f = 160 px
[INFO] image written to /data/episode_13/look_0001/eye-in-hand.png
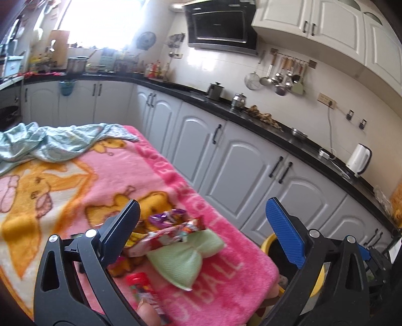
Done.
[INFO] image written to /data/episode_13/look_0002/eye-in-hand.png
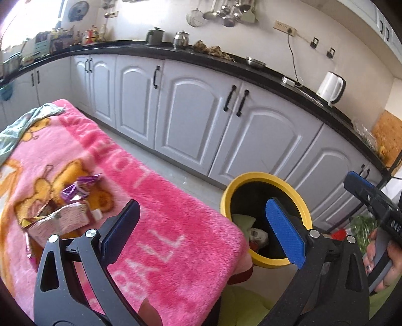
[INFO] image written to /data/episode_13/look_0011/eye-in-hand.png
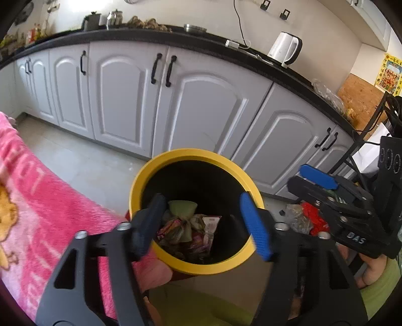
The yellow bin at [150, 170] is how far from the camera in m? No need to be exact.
approx. 0.29 m

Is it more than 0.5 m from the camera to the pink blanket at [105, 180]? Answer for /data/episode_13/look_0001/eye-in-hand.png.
no

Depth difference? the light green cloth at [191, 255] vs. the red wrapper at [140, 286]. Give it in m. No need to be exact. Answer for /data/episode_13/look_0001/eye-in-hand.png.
approx. 0.07 m

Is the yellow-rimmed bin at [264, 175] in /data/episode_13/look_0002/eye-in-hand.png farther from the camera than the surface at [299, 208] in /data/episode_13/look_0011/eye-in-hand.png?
no

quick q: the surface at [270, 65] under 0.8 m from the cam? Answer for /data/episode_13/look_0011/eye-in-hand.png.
yes

